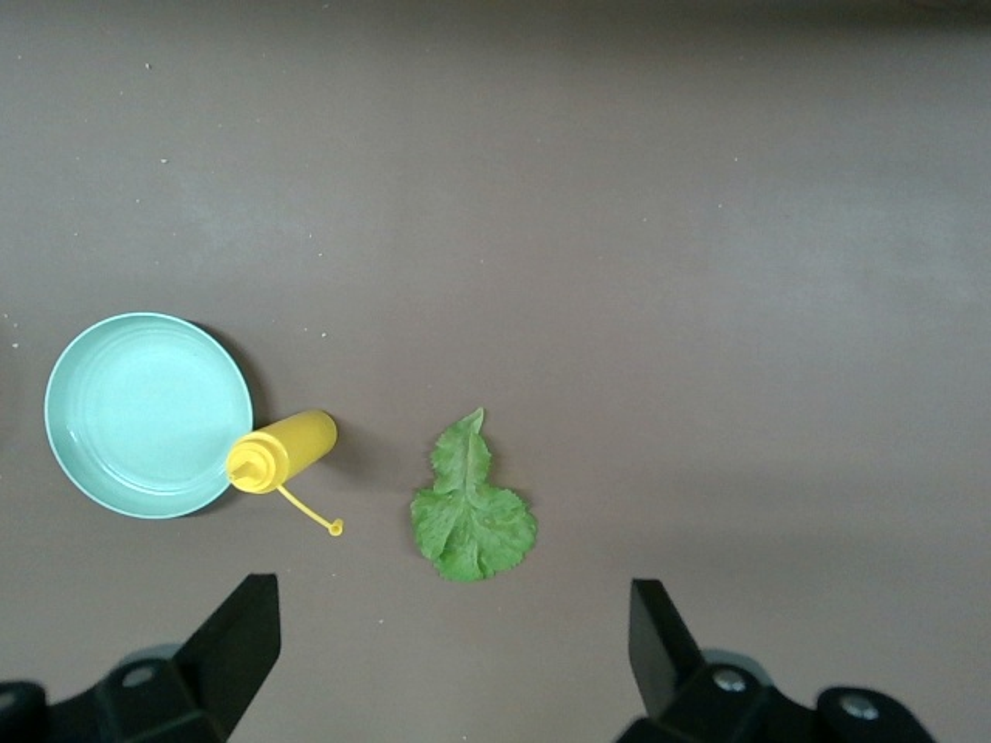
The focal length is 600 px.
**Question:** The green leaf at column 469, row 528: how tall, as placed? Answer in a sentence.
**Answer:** I'd say 0.8 inches.

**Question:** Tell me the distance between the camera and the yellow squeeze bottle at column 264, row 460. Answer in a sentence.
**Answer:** It's 17.3 inches away.

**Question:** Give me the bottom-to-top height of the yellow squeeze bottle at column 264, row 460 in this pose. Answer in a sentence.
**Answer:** It's 6.1 inches tall.

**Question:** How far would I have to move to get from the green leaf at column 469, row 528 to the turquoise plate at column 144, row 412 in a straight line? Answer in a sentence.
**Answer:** That's roughly 13.3 inches.

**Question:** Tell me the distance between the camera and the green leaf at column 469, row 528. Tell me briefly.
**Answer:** Around 23.2 inches.

